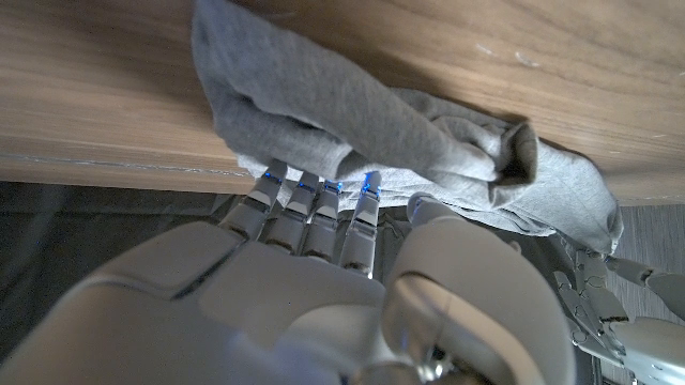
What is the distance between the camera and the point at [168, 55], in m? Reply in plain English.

Somewhere near 0.084m.

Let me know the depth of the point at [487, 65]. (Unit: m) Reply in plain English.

I'd estimate 0.086m.

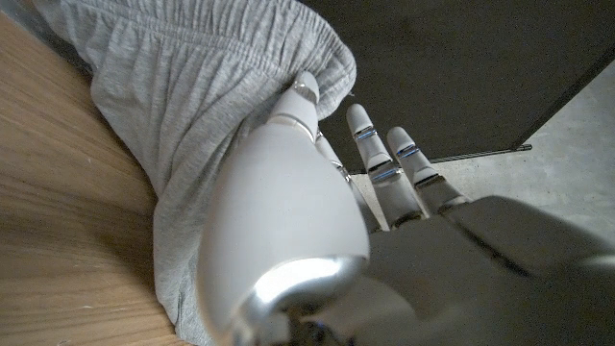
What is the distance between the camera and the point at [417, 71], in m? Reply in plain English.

Somewhere near 0.502m.

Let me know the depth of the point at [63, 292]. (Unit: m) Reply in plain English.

I'd estimate 0.171m.

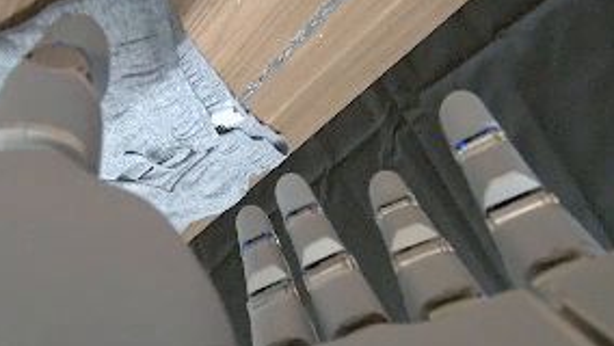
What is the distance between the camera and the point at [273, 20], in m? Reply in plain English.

Somewhere near 0.328m.

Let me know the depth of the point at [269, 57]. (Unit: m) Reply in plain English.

I'd estimate 0.369m.

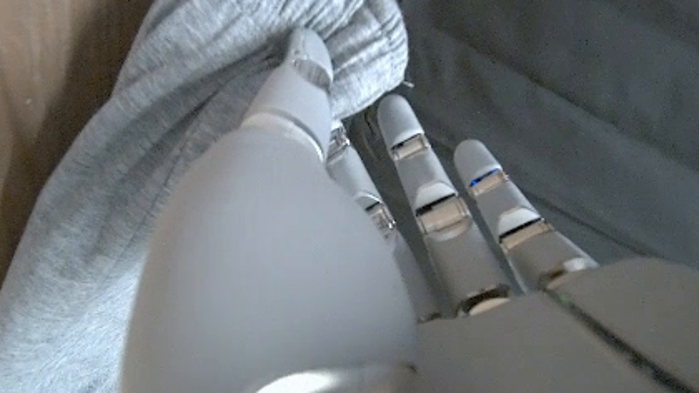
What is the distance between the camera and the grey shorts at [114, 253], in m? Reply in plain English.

Somewhere near 0.142m.

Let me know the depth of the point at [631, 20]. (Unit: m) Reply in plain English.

I'd estimate 0.428m.

